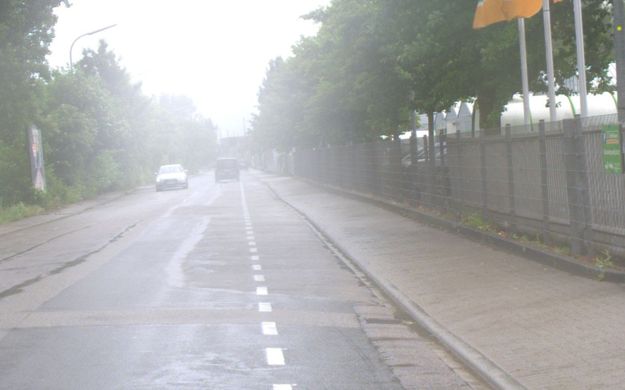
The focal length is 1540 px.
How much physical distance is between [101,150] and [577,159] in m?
59.6

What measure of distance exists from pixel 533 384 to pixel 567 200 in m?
10.4

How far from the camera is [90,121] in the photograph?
251 feet

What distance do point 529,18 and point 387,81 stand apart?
1259cm

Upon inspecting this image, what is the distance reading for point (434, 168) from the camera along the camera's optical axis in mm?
33449

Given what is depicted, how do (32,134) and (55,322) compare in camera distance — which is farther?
(32,134)

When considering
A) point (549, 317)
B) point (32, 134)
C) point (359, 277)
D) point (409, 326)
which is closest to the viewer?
point (549, 317)

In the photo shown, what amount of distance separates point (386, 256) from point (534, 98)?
6120 mm

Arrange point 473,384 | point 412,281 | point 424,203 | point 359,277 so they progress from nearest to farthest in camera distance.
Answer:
point 473,384 → point 412,281 → point 359,277 → point 424,203

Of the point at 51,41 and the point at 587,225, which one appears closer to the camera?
the point at 587,225

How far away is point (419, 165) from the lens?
120 ft

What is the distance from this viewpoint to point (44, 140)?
6122 cm

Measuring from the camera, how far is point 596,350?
11747mm

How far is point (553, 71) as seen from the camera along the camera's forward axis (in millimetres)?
27405

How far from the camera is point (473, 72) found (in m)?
29.3

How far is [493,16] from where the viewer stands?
27.8 meters

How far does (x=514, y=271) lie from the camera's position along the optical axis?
63.2ft

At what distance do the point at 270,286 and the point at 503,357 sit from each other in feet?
24.0

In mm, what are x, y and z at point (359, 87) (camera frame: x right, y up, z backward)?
(1330, 3050, -43962)

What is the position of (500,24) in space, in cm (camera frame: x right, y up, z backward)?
(303, 273, -2500)

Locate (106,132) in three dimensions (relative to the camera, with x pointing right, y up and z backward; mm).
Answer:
(-10553, 3178, -78617)

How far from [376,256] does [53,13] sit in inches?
1584

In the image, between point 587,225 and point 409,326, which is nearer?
point 409,326
